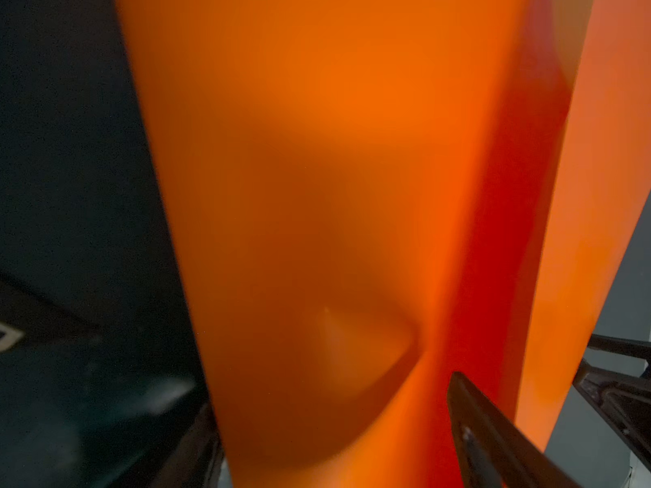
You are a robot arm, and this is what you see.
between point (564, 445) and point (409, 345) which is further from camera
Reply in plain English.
Given point (564, 445) and point (409, 345), the farther one from the lens is point (564, 445).
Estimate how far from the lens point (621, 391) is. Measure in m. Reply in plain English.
Point (621, 391) sits 0.150 m from the camera.
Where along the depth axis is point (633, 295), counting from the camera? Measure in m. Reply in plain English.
Point (633, 295) lies at roughly 0.363 m from the camera.
